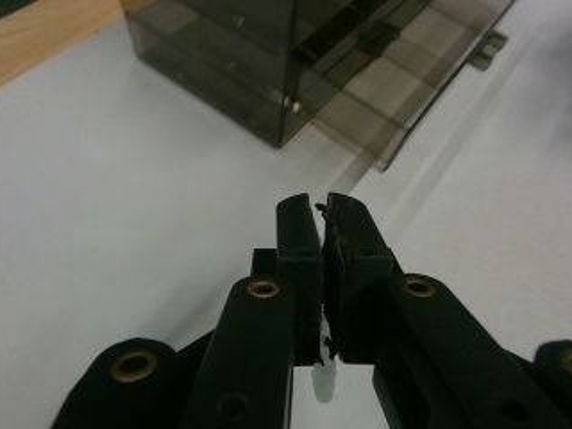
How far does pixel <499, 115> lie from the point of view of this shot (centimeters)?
28
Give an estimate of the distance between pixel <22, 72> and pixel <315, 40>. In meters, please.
0.24
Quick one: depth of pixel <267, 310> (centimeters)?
7
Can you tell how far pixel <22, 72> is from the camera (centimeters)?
29
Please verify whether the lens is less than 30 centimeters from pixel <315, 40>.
yes
